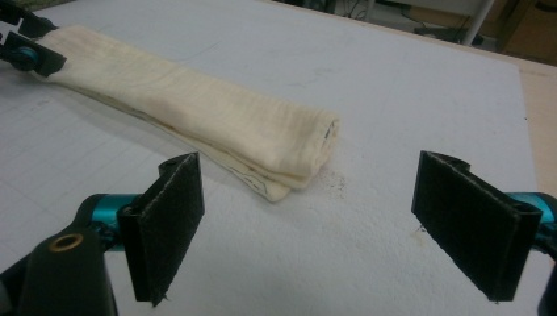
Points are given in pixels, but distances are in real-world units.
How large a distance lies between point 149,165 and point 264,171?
3.24 inches

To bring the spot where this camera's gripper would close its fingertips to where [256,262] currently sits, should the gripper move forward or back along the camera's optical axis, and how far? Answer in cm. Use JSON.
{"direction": "forward", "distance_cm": 4.1}

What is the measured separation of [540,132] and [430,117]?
0.314 ft

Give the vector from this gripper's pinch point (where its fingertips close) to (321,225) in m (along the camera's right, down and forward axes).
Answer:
(0.017, 0.034, 0.059)

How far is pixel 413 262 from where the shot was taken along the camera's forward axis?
0.16m

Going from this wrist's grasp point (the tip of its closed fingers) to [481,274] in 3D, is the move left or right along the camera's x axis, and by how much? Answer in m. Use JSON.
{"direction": "right", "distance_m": 0.042}

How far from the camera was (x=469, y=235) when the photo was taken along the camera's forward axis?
7.4 cm

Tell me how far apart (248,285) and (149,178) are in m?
0.10

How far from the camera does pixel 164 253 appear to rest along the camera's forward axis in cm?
7.2

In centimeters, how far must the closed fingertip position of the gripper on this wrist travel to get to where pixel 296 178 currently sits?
6.7

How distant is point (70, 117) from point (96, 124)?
25 mm

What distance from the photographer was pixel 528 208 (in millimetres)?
62

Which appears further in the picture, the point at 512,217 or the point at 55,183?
the point at 55,183

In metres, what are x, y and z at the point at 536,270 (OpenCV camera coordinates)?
(0.145, 0.063, 0.159)

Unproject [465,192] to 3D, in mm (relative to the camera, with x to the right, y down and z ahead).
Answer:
(50, 9, 75)

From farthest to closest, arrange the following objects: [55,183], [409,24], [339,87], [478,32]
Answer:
[409,24], [478,32], [339,87], [55,183]

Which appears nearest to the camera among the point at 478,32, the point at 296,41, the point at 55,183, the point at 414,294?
the point at 414,294

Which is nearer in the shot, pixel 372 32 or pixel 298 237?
pixel 298 237

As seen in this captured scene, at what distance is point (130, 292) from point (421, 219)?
0.447ft

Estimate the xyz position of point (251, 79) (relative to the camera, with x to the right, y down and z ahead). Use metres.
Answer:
(-0.026, -0.077, 0.285)

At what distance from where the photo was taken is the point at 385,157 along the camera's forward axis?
0.709 feet

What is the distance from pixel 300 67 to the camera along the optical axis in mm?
307

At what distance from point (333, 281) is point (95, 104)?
23.6 centimetres

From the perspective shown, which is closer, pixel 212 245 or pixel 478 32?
pixel 212 245

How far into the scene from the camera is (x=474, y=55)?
0.35 metres

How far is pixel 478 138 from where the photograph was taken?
23.7 centimetres

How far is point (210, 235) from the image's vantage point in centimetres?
16.3
